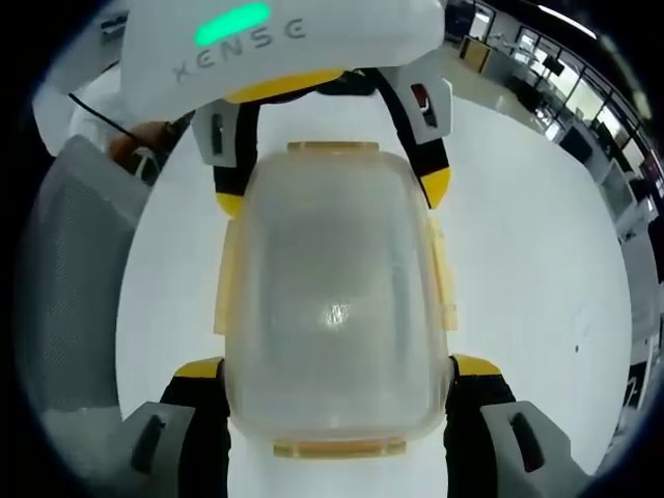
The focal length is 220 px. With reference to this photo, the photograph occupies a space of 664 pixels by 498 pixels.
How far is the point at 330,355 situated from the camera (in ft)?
0.344

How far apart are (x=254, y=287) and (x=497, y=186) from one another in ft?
1.007

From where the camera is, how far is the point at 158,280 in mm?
171

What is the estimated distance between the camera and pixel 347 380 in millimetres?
99

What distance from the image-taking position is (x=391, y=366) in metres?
0.102

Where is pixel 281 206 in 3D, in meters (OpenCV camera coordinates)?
(-0.032, -0.029, 0.128)

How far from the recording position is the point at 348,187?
134 mm

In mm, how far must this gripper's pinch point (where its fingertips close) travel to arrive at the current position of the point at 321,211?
84

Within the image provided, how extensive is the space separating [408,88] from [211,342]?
0.219m

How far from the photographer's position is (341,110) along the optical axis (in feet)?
0.877

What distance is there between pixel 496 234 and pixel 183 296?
0.330 metres

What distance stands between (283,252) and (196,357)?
131 mm

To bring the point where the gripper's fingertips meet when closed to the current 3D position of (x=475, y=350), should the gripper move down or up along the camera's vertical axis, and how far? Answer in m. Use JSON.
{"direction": "down", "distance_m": 0.030}

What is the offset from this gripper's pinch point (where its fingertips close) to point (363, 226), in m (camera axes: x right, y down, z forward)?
(0.005, -0.072, 0.001)

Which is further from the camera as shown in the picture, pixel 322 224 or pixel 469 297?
pixel 469 297

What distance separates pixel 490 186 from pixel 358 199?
218mm

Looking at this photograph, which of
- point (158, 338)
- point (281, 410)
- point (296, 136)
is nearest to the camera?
point (281, 410)

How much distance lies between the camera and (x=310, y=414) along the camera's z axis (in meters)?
0.089

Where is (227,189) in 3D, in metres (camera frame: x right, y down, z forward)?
(-0.064, -0.039, 0.115)

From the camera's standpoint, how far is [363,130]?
0.818 ft

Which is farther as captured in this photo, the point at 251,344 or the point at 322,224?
the point at 322,224

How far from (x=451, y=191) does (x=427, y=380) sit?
20.1cm

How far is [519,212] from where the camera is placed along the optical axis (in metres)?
0.214

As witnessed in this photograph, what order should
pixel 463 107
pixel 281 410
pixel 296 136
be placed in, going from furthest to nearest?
pixel 463 107
pixel 296 136
pixel 281 410

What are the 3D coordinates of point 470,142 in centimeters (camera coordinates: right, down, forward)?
(20.7, -17.3, 25.8)

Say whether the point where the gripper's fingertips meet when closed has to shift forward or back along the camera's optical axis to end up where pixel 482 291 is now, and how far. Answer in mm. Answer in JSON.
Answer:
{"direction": "forward", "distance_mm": 47}

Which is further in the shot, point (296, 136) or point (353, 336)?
point (296, 136)
